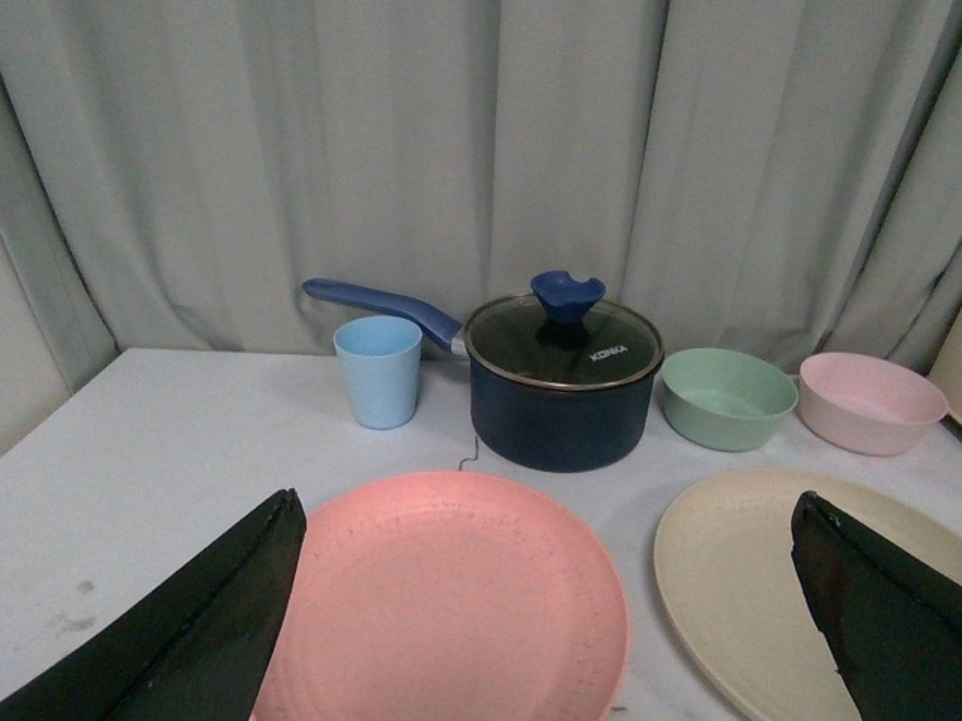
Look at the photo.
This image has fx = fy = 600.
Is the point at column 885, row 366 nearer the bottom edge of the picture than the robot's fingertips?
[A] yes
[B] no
B
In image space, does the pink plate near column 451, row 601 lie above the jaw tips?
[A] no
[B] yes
A
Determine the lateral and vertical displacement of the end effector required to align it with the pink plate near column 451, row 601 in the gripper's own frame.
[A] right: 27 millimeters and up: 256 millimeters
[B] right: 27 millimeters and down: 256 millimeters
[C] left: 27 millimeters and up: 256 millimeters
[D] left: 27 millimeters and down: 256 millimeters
D
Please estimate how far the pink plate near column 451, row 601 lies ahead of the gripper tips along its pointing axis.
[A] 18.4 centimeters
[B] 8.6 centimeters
A
